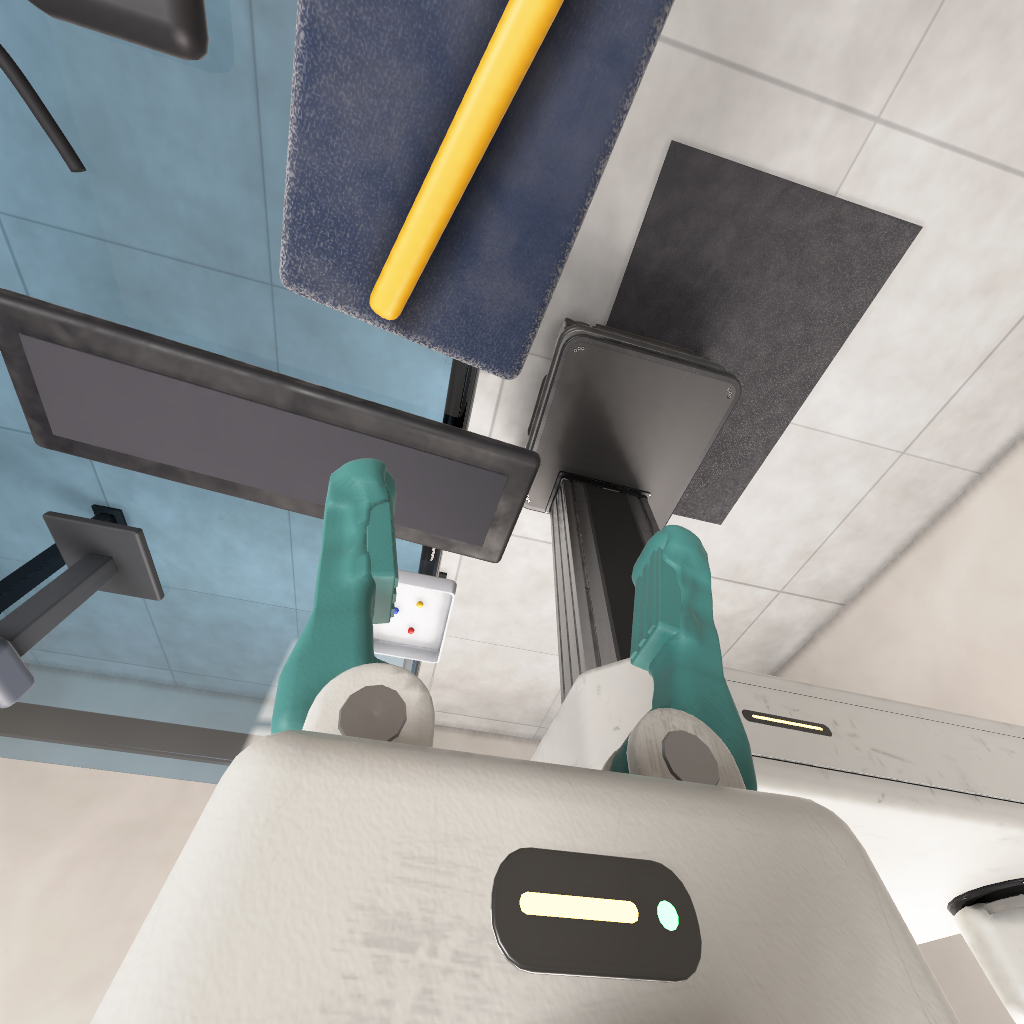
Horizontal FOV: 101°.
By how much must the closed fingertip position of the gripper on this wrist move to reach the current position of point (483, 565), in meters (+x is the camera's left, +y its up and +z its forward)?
(0.108, -0.194, 1.403)

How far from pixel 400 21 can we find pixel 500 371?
22.3 cm

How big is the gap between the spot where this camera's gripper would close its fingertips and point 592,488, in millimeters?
897

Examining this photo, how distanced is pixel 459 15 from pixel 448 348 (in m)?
0.199

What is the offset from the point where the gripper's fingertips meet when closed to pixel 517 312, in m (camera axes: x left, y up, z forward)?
(-0.002, 0.172, 0.230)

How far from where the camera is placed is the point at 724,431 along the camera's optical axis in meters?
1.198

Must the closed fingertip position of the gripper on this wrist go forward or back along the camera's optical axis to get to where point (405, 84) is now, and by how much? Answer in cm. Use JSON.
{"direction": "forward", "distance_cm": 15.2}

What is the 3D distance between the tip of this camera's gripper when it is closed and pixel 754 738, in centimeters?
23.4

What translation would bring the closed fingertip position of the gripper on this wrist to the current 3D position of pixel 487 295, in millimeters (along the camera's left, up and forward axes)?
(23, 183, 223)

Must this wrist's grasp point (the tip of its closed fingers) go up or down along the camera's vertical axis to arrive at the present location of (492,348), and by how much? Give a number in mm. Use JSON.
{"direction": "up", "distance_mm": 149}

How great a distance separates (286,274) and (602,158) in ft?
0.853

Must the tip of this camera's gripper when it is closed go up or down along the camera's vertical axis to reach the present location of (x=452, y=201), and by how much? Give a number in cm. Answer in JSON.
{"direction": "up", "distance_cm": 22.4}

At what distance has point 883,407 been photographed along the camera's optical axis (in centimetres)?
115.4

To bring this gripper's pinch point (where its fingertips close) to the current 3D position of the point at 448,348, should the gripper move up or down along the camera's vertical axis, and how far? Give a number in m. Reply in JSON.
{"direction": "up", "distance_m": 0.149}

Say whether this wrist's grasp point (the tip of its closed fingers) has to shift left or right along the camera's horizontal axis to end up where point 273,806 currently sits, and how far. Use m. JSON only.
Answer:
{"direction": "left", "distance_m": 0.024}

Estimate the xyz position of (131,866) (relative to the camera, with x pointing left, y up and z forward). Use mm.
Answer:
(1383, -1289, 1509)

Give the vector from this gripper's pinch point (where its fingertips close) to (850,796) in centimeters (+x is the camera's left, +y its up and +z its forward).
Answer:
(-19.1, -16.0, 11.5)

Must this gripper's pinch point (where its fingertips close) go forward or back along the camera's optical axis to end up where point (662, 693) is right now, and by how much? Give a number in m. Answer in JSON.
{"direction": "back", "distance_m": 0.037}

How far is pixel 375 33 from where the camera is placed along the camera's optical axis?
262 mm

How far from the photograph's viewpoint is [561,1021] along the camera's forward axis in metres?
0.031
